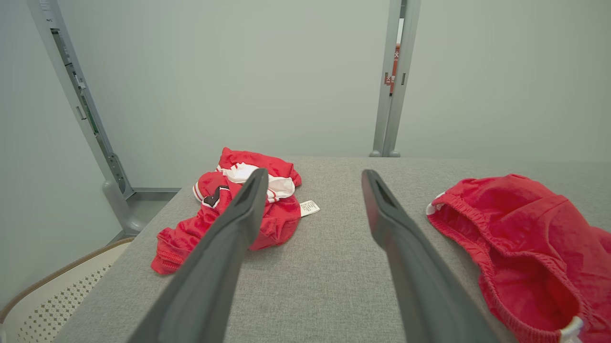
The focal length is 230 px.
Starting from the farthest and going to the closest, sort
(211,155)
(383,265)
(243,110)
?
1. (211,155)
2. (243,110)
3. (383,265)

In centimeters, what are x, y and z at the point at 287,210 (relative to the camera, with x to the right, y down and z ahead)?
(-2.6, 6.4, 32.1)

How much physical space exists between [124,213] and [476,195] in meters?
0.89

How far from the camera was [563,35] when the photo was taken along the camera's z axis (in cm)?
61.9

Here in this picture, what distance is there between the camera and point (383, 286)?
0.24m

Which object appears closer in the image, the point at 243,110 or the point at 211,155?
the point at 243,110

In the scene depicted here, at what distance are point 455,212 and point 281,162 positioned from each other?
0.862ft

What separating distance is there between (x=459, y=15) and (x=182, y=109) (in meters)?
0.88

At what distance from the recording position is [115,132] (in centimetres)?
81.9

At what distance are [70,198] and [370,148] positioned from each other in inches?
33.99

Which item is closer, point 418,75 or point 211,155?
point 418,75

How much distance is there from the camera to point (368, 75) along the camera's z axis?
0.70 meters

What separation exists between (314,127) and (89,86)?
2.516ft

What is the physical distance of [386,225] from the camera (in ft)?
0.26

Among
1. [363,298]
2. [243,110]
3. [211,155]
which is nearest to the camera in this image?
[363,298]

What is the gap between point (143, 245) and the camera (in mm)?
314

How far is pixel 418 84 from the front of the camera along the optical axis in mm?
707

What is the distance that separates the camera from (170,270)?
10.08 inches

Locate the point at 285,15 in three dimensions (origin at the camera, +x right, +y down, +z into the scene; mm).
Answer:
(-59, -414, 636)

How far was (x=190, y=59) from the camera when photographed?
69.6cm

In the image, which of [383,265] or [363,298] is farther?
[383,265]

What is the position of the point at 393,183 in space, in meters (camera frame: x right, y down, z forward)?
(0.148, 0.033, 0.395)

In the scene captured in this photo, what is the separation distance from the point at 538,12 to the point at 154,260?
3.357 feet
